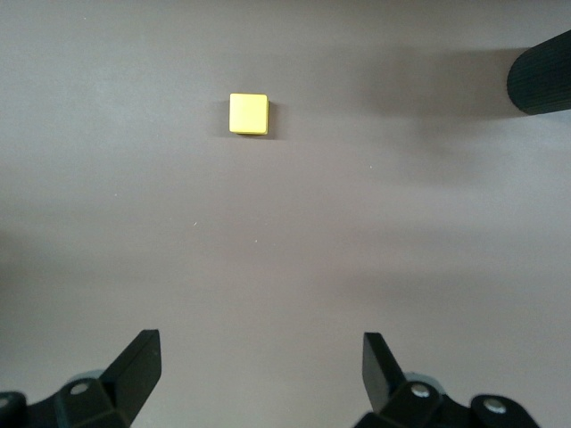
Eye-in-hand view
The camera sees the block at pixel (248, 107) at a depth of forty-six centimetres.
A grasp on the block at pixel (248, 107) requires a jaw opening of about five centimetres.
